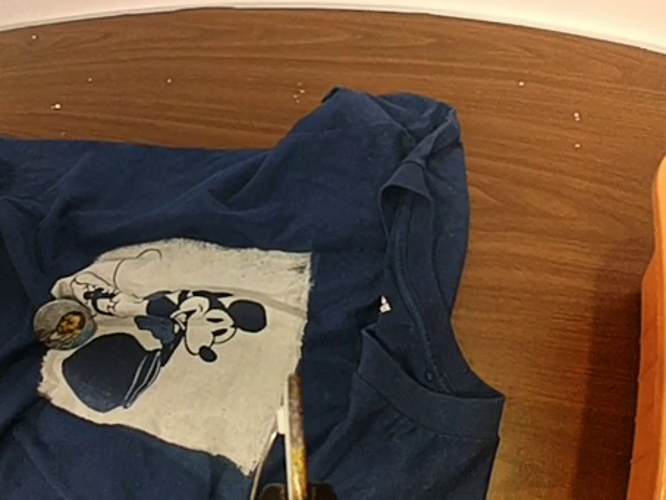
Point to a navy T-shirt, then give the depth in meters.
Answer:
(0,217), 0.356 meters

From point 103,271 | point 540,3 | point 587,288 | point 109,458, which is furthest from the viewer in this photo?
point 540,3

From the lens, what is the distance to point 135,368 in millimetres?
306

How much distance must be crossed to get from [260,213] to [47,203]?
20.8 centimetres

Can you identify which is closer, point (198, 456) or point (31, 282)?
point (198, 456)

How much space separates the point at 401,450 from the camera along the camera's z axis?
0.818 ft

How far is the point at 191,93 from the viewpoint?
450mm

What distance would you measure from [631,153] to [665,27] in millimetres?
209

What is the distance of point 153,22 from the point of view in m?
0.538

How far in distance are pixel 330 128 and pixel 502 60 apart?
205mm

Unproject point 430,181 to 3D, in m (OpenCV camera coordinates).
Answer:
(0.067, -0.047, 0.334)

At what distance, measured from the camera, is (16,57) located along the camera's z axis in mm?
553

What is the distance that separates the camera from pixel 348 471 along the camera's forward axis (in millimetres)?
244

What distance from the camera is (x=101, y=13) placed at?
1.886ft

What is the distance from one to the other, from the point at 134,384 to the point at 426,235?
0.699ft

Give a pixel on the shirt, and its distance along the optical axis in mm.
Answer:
(410, 450), 249 mm

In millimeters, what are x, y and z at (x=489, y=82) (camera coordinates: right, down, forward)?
(141, -148, 416)

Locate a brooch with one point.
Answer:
(295, 440)

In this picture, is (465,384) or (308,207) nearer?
(465,384)

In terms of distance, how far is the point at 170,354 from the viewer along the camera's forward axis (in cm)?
30.9
